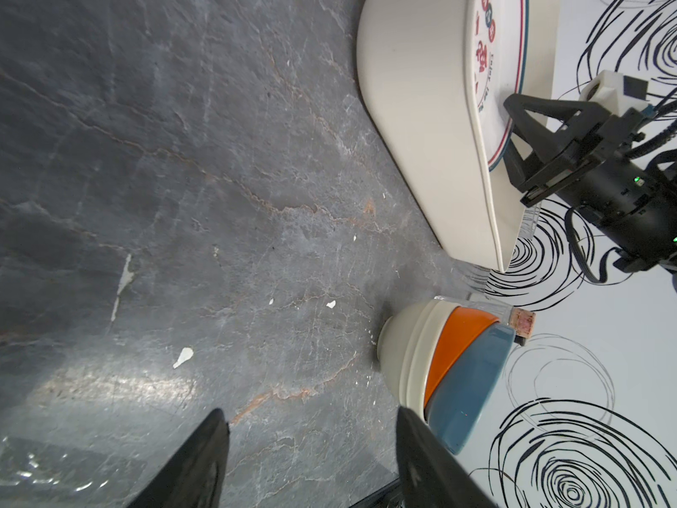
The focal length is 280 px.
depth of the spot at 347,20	7.3 inches
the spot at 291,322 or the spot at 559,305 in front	the spot at 291,322
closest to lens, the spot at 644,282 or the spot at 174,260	the spot at 174,260
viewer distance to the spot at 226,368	6.0 inches
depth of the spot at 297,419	8.4 inches
